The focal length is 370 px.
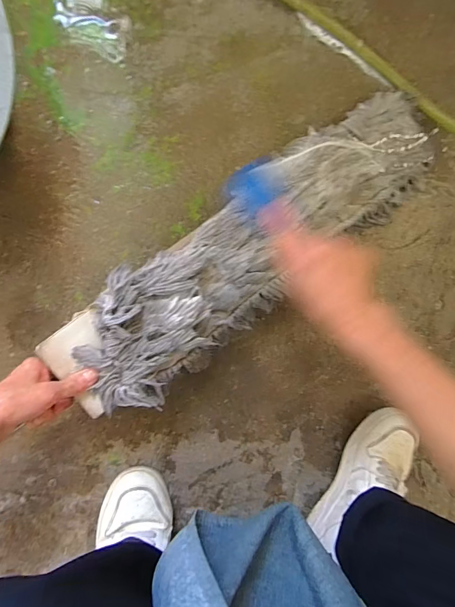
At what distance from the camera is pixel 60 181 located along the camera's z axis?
0.51m

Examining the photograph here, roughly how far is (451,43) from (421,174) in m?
0.23

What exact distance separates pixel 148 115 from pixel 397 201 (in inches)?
15.17

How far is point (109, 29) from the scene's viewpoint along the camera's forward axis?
20.10 inches

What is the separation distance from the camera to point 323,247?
0.39m

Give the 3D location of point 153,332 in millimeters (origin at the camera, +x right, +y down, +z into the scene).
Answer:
(-89, 35, 449)

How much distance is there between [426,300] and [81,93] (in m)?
0.60

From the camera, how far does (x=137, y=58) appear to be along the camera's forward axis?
1.709 ft

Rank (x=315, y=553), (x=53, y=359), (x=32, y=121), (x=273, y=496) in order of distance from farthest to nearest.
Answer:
(x=273, y=496), (x=32, y=121), (x=53, y=359), (x=315, y=553)

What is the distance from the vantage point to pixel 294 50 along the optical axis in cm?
55.1

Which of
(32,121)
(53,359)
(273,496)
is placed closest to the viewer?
(53,359)

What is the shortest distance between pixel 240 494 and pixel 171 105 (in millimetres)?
579

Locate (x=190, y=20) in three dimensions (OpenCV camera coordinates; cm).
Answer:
(-5.2, -39.9, 52.6)

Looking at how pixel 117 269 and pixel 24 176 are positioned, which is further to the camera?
pixel 24 176

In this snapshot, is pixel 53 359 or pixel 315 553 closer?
pixel 315 553

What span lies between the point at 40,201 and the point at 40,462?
1.173 feet

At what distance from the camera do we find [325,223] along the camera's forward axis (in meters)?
0.53

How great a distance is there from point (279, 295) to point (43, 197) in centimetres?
34.9

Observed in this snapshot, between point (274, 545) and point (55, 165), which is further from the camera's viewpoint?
point (55, 165)

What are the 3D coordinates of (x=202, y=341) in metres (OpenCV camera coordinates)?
(-0.031, 0.047, 0.464)

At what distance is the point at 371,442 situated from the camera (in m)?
0.54

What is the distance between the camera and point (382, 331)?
14.16 inches

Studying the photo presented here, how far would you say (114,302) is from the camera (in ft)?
1.41
